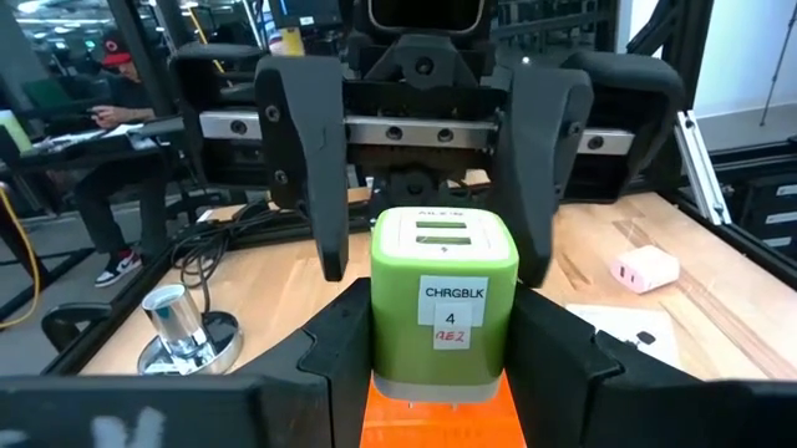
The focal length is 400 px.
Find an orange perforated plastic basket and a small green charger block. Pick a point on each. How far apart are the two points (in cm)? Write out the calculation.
Orange perforated plastic basket: at (425, 424), depth ≈ 24.8 cm
Small green charger block: at (443, 250), depth ≈ 8.9 cm
Gap in the image plane ≈ 11.7 cm
Depth gap = 24.8 − 8.9 = 15.9 cm
Straight-line distance = √(gap in the image plane² + depth gap²) = √(11.7² + 15.9²) = 19.7 cm
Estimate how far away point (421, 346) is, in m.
0.091
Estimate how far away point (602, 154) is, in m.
0.171
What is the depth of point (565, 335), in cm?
7.1
